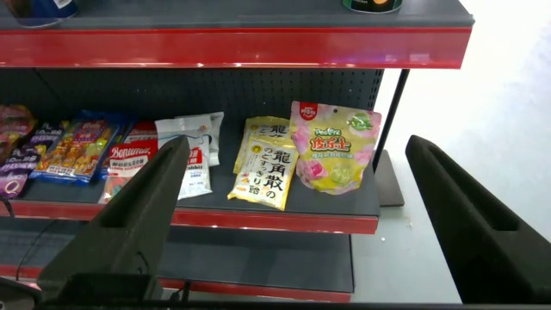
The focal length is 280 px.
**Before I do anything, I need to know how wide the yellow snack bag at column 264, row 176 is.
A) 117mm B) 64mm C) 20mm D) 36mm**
A) 117mm

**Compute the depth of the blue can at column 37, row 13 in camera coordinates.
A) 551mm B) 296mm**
B) 296mm

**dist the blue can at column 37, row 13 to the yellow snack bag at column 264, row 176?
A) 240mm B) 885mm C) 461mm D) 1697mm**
C) 461mm

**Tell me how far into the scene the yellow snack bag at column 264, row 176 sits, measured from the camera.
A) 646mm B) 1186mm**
A) 646mm

